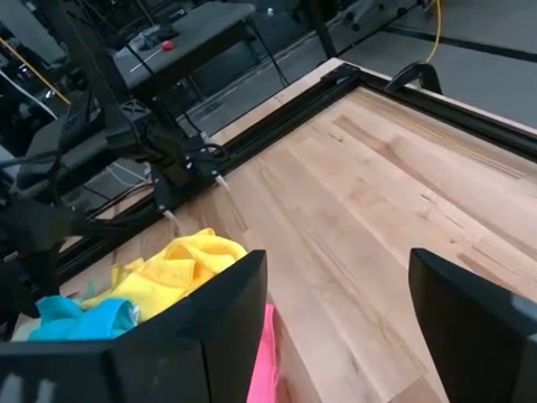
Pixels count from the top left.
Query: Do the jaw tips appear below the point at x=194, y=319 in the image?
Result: No
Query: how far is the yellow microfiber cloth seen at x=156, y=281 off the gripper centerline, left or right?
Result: Left by 19.6 centimeters
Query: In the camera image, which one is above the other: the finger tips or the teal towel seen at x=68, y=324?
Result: The finger tips
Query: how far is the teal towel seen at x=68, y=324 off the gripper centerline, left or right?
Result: Left by 27.1 centimeters
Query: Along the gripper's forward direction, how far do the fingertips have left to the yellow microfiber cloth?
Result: About 28.4 centimeters
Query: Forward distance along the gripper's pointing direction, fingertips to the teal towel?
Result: About 22.4 centimeters
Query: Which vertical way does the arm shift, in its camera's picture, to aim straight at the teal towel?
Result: Down
